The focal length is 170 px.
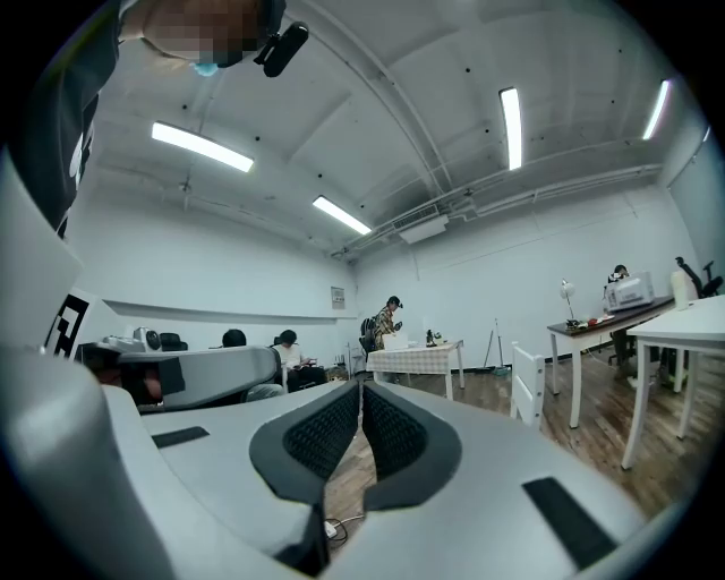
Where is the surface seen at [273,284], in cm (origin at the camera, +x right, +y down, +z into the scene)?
(-160.3, -15.6, 290.6)

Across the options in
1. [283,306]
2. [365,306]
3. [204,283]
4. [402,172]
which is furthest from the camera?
[365,306]

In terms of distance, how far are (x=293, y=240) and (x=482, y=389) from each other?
4.277 meters

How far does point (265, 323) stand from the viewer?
2.706 metres

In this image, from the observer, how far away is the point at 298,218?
308.1 centimetres

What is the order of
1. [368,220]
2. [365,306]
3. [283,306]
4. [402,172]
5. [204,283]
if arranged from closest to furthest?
1. [204,283]
2. [402,172]
3. [283,306]
4. [368,220]
5. [365,306]

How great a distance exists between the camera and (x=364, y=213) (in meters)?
3.351

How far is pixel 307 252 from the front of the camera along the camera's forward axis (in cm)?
366.2

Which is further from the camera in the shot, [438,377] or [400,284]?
[400,284]

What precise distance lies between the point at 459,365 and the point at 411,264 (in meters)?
2.363

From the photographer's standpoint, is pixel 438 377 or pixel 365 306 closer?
pixel 438 377

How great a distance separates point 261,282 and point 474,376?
4063mm

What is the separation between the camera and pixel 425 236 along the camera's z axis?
3.381 meters

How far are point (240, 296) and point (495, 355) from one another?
450.0 centimetres

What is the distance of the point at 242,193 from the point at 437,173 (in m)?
3.356

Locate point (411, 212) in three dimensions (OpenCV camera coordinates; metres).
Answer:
(0.929, -1.488, 2.872)

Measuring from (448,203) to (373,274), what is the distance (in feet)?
7.964

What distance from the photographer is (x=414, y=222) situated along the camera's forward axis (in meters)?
2.969

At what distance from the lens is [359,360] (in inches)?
168.20

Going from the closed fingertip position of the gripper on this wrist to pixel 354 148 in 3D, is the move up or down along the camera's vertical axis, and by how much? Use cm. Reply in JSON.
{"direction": "up", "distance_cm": 212.7}

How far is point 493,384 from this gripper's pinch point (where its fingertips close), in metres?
2.918

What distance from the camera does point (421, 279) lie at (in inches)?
141.41

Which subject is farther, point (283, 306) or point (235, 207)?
point (283, 306)

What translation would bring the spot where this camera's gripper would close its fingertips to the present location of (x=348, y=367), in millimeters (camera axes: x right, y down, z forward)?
(-271, 1562, 3405)

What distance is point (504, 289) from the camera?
2538 millimetres

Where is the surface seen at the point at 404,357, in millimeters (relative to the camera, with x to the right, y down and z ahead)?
(490, 717, 1800)

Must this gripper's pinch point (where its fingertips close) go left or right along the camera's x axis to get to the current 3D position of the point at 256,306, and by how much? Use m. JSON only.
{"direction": "left", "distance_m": 1.747}
